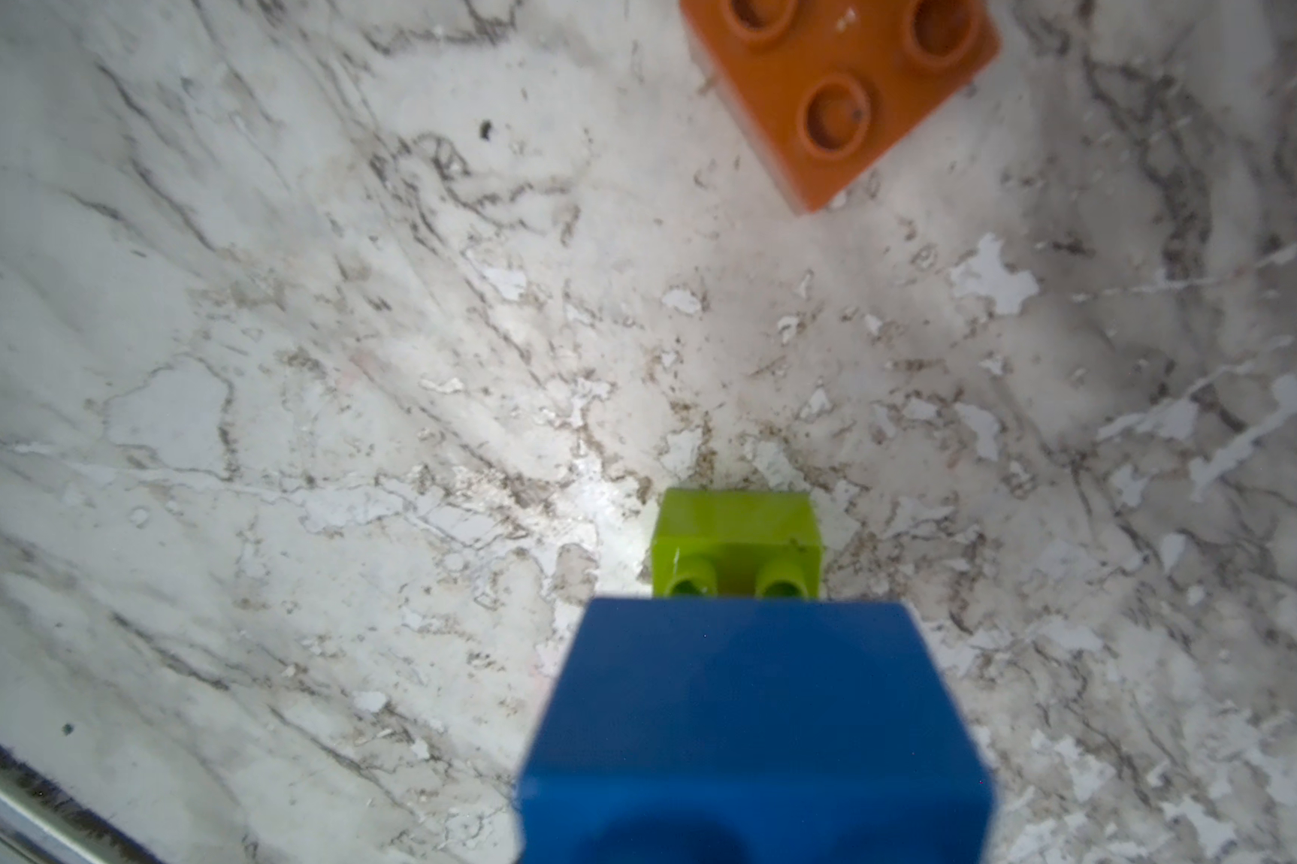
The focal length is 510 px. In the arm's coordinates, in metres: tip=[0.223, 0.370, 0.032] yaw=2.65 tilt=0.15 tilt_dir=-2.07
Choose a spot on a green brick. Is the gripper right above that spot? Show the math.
Green brick: at (736, 541)
Going straight down, the gripper lands at: (723, 618)
Error right in the image: about 0.002 m
Error up in the image: about 0.030 m
Image right, in the arm's axes = (cos(yaw), sin(yaw)) = (cos(2.65), sin(2.65)) = (-0.882, 0.472)
Image up, in the arm's axes = (-sin(yaw), cos(yaw)) = (-0.472, -0.882)
Move = error right * image right + error up * image up = 0.002 * (-0.882, 0.472) + 0.030 * (-0.472, -0.882) = (-0.016, -0.026) m
Target = tip + move = (0.223, 0.370) + (-0.016, -0.026) = (0.207, 0.344) m
Distance to move = sqrt((-0.016)^2 + (-0.026)^2) = 0.031 m
Lined up (within 0.02 m)? 0.031 >= 0.02, so no
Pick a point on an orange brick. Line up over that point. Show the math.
Orange brick: at (838, 80)
Going straight down, the gripper lands at: (723, 618)
Error right in the image: about 0.014 m
Error up in the image: about 0.097 m
Image right, in the arm's axes = (cos(yaw), sin(yaw)) = (cos(2.65), sin(2.65)) = (-0.882, 0.472)
Image up, in the arm's axes = (-sin(yaw), cos(yaw)) = (-0.472, -0.882)
Move = error right * image right + error up * image up = 0.014 * (-0.882, 0.472) + 0.097 * (-0.472, -0.882) = (-0.058, -0.079) m
Target = tip + move = (0.223, 0.370) + (-0.058, -0.079) = (0.165, 0.291) m
Distance to move = sqrt((-0.058)^2 + (-0.079)^2) = 0.098 m
Already lined up (within 0.02 m)? 0.098 >= 0.02, so no
